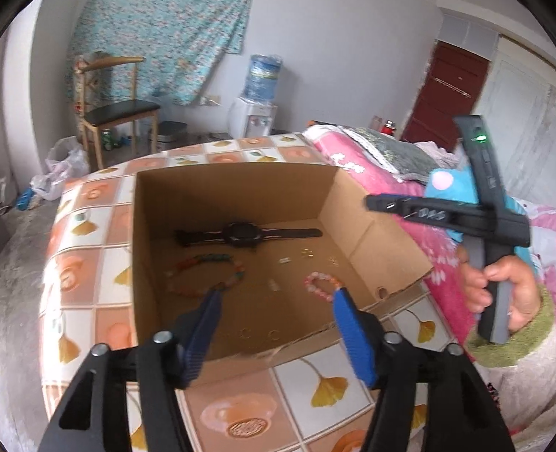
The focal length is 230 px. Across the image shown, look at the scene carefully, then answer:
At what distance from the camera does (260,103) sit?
1.517 m

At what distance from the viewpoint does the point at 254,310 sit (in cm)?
25.3

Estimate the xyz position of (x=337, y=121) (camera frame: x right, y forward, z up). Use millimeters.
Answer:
(608, 2118, 1083)

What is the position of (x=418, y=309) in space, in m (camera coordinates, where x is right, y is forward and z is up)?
(0.230, 0.303, -0.132)

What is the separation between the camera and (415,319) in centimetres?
28.9

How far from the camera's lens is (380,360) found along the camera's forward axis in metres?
0.064

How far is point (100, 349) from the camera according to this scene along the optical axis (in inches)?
2.16

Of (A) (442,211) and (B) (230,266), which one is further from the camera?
(B) (230,266)

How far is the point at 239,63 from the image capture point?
1.416 m

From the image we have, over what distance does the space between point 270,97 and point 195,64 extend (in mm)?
636

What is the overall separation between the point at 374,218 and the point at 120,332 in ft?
1.151

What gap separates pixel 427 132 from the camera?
2.188 meters

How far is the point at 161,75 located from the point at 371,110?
82.57 inches

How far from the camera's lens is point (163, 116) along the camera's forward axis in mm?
1440

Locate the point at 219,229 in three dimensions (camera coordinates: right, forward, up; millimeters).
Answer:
(-87, 331, -5)

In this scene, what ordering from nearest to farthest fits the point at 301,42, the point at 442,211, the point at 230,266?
1. the point at 442,211
2. the point at 230,266
3. the point at 301,42

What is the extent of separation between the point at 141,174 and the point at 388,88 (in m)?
2.719

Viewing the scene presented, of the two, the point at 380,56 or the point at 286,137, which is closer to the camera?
the point at 286,137

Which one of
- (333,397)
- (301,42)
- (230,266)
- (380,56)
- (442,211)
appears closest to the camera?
(442,211)

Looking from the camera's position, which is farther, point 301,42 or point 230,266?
point 301,42

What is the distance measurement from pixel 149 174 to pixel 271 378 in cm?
26.4

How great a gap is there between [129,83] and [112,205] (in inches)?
59.04

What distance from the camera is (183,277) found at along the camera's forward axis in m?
0.258
